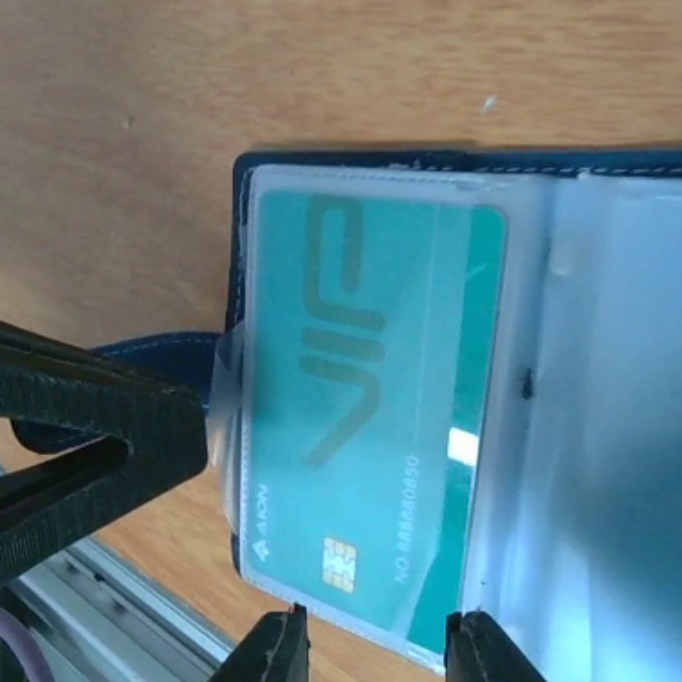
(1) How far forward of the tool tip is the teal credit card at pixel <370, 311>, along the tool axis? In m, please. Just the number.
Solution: 0.055
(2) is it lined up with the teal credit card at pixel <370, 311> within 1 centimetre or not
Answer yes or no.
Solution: No
